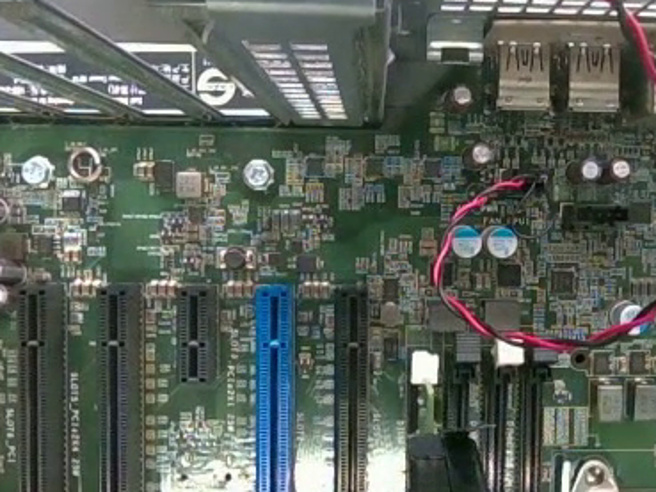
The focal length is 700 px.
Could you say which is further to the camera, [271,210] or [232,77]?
[271,210]

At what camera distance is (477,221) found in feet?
0.617

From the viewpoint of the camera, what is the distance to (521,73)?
171 millimetres

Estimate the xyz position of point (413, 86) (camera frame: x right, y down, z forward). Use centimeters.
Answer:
(2.3, -4.2, 18.2)

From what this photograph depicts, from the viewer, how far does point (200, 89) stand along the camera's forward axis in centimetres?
15.9

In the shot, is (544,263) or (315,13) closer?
(315,13)

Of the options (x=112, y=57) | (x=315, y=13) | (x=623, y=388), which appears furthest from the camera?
(x=623, y=388)

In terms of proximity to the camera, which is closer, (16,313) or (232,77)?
(232,77)

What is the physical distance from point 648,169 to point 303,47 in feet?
0.415

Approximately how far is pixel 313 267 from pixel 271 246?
0.013 meters

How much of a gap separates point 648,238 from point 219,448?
13.2 cm

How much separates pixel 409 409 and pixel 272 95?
95mm

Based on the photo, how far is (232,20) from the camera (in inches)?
3.38

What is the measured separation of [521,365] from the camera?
18.4cm

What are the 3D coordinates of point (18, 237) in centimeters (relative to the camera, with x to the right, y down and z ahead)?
(-8.2, -0.2, 19.6)

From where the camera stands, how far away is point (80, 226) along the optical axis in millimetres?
196

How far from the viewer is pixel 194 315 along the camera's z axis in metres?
0.187

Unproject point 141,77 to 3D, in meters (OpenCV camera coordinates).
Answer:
(-0.034, -0.031, 0.133)

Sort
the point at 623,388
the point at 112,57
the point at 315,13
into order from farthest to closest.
the point at 623,388 > the point at 112,57 > the point at 315,13

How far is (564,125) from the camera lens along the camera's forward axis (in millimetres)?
185

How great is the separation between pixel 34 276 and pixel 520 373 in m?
0.133

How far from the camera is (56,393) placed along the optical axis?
19.7cm
